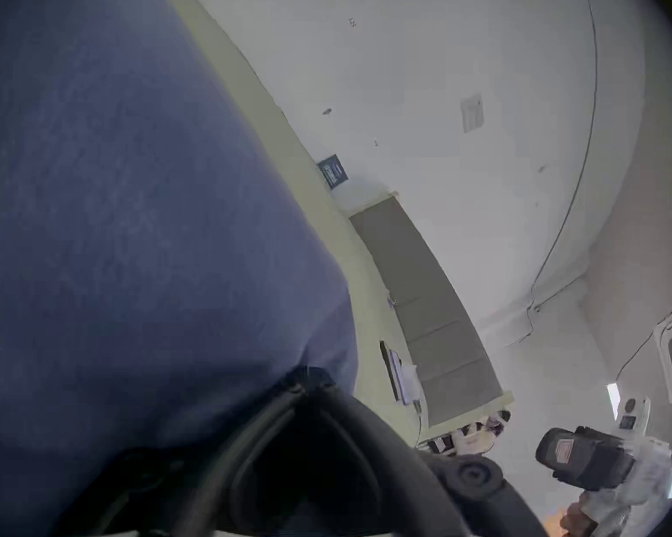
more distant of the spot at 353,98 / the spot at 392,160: spot at 392,160
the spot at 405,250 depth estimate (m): 1.096
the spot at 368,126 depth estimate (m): 1.059
